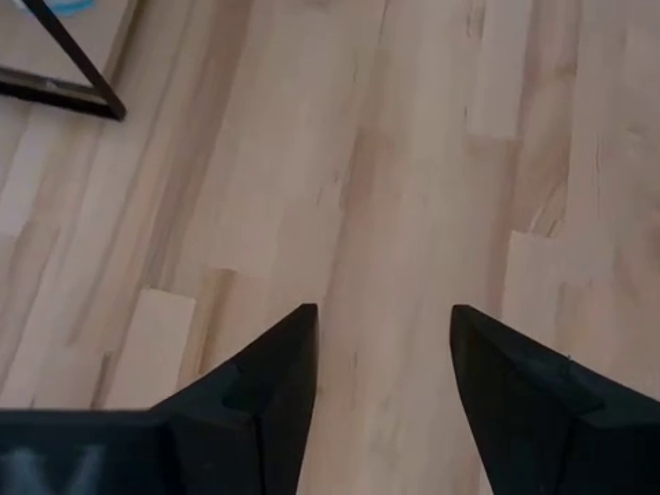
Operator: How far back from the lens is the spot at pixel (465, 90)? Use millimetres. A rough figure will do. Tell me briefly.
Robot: Depth: 386 millimeters.
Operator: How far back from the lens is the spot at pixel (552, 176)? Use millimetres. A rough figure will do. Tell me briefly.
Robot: Depth: 374 millimeters.
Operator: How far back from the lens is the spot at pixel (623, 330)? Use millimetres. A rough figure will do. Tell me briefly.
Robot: Depth: 350 millimeters.
